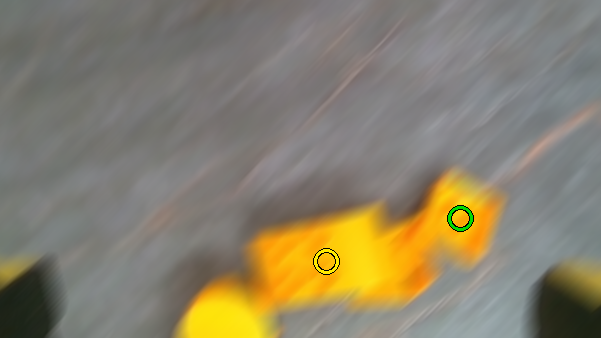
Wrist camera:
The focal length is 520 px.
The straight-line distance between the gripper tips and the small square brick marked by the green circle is 7.0 in.
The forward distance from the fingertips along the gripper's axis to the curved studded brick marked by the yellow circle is 3.9 in.
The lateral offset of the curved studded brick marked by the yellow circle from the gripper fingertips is 0.6 in right.
